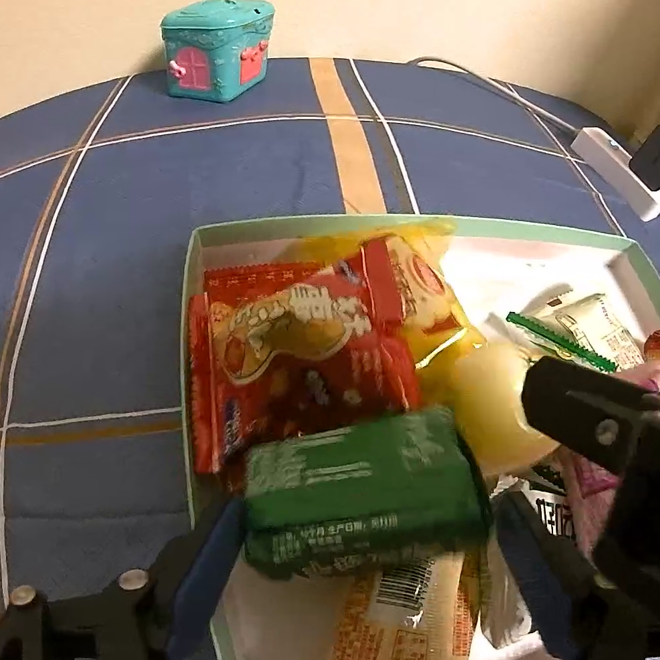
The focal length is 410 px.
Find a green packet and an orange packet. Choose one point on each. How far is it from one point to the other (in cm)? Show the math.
Green packet: pixel (362, 492), depth ≈ 11.0 cm
Orange packet: pixel (389, 646), depth ≈ 10.7 cm
Offset across the image ≈ 5.1 cm
Depth offset = 11.0 − 10.7 = 0.3 cm
Total distance = √(offset across the image² + depth offset²) = √(5.1² + 0.3²) = 5.1 cm
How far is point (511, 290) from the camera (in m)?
0.226
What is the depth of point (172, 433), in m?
0.159
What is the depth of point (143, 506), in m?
0.144
